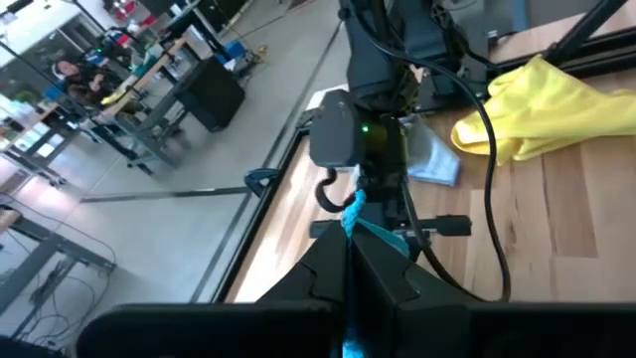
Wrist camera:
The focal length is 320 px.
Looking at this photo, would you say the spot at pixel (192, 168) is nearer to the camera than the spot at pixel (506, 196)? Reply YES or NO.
NO.

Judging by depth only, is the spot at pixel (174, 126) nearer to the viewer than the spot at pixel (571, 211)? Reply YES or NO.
NO.

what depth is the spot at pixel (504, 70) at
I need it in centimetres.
Roughly 54.4 cm.

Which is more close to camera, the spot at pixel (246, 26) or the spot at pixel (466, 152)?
The spot at pixel (466, 152).

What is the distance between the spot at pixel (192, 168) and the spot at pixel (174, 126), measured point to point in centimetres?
Roughly 64.8 cm.

